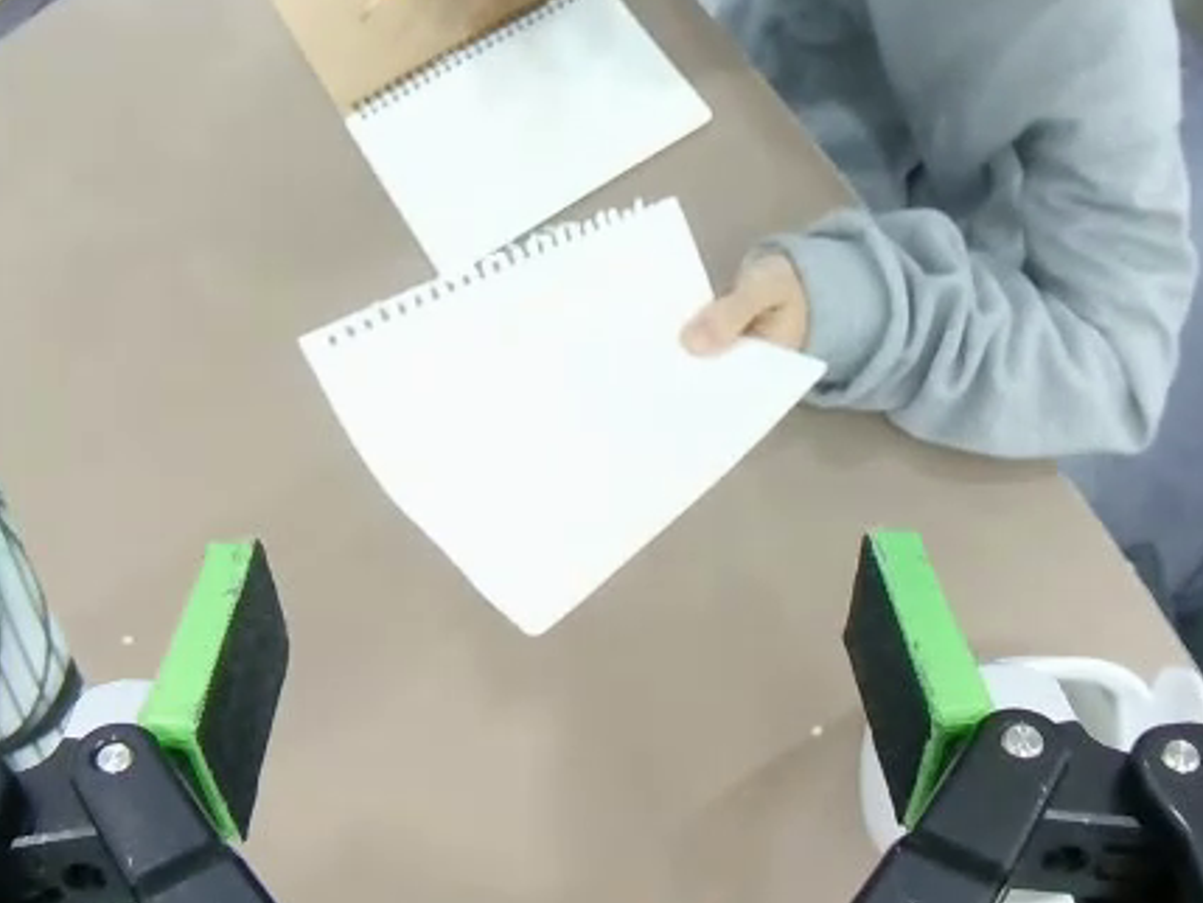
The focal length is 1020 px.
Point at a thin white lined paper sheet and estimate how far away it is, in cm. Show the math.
Pixel: (556, 102)
Edge pixels: (393, 198), (653, 42)
Size in pixels = √((653 - 393)² + (198 - 42)²) = 303 px
Actual size ≈ 20.7 cm
Distance from the camera = focal length × actual size / size in pixels = 1020 × 20.7 / 303 = 69.7 cm
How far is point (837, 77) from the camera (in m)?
0.879
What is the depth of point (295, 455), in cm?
60.1
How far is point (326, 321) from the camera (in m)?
0.628
